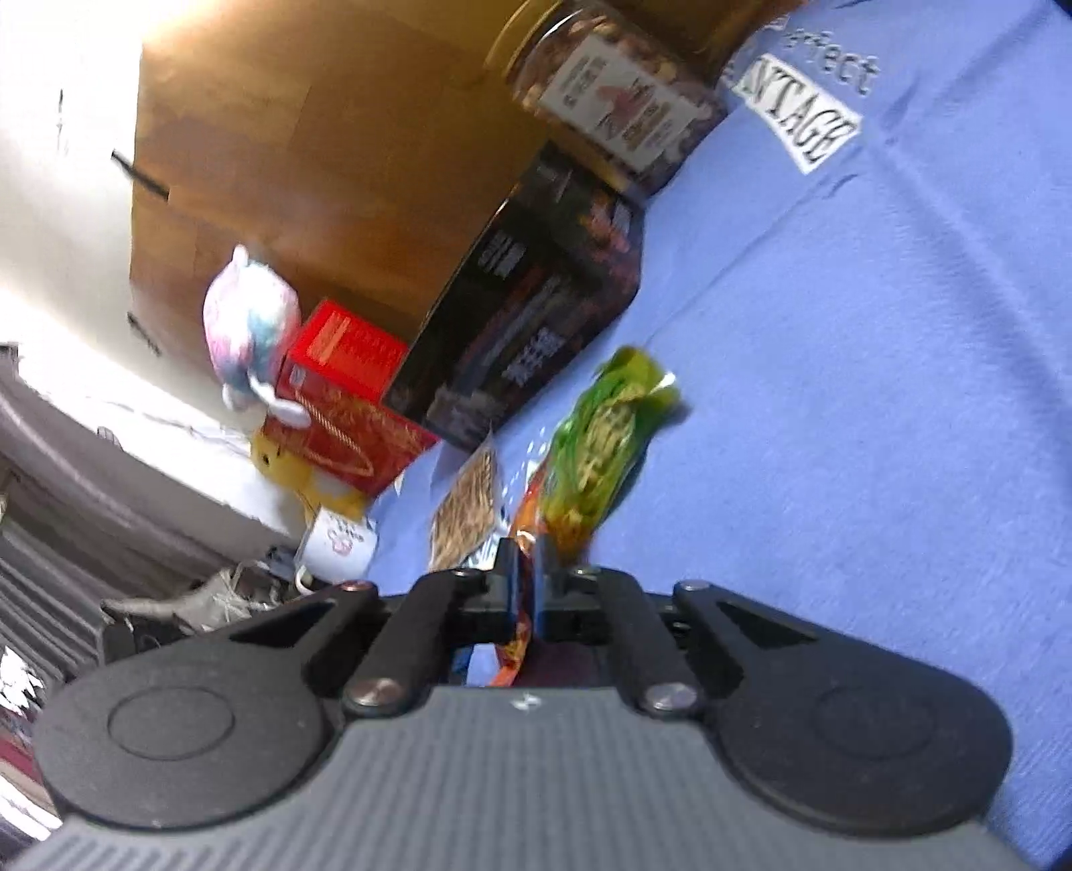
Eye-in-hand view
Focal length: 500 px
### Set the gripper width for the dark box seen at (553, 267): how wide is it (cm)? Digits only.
8.3

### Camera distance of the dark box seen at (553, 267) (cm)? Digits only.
24.7

